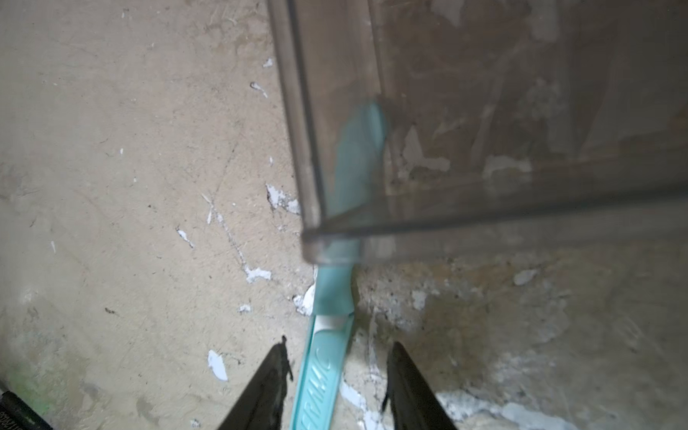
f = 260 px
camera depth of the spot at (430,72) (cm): 10.3
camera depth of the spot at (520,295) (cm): 10.0
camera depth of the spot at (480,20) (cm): 9.7
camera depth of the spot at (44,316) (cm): 19.7
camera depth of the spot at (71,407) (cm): 19.4
